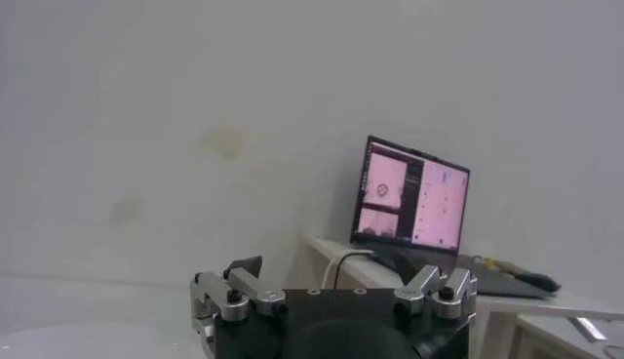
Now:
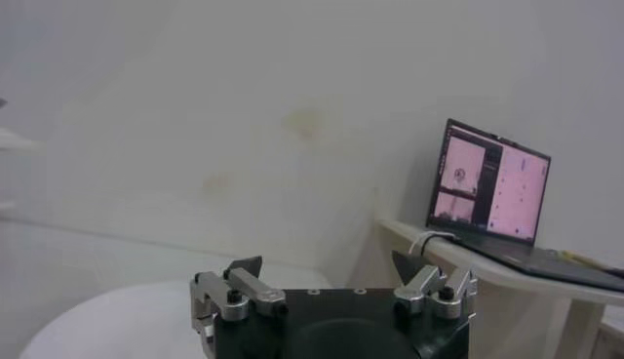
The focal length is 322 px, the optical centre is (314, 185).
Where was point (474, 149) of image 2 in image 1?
[396, 165]
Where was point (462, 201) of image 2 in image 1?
[386, 216]
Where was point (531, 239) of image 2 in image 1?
[455, 248]
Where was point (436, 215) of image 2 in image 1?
[360, 231]
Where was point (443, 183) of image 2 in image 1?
[365, 199]
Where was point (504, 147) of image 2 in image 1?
[425, 162]
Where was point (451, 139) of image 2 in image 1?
[373, 155]
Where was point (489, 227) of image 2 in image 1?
[414, 240]
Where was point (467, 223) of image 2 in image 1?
[392, 237]
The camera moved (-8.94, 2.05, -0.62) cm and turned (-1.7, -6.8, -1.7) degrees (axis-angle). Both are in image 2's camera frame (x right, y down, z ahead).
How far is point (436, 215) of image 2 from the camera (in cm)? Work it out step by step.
Match in image 1: (360, 231)
Lens distortion: small
Corrected for the turn = (360, 231) rotated by (1.7, 6.8, 1.7) degrees = (398, 224)
Shift in x = 398 - 436 = -38 px
Pixels from centre = 398 - 314 = 84 px
Depth = (focal length × move right - pixels from centre × move ahead) / shift = (322 × (-8.94) - 84 × (-0.62)) / (-38) = (-2878.68 - (-52.08)) / (-38) = -2826.6 / (-38) = 74.4 cm
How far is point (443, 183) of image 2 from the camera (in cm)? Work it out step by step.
Match in image 1: (365, 199)
Lens distortion: small
Corrected for the turn = (365, 199) rotated by (1.7, 6.8, 1.7) degrees = (405, 192)
Shift in x = 405 - 443 = -38 px
Pixels from centre = 405 - 314 = 91 px
Depth = (focal length × move right - pixels from centre × move ahead) / shift = (322 × (-8.94) - 91 × (-0.62)) / (-38) = (-2878.68 - (-56.42)) / (-38) = -2822.26 / (-38) = 74.3 cm
